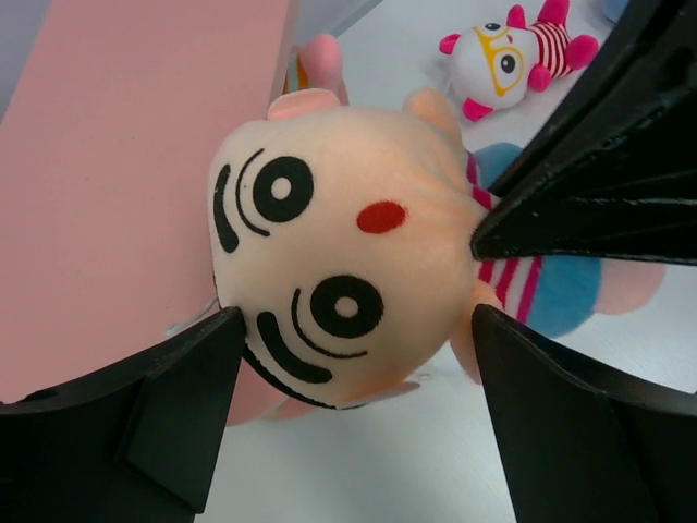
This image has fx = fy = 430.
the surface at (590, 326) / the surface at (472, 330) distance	43.0 cm
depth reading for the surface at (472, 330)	14.9 cm
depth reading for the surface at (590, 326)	50.2 cm
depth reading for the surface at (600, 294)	15.7 cm
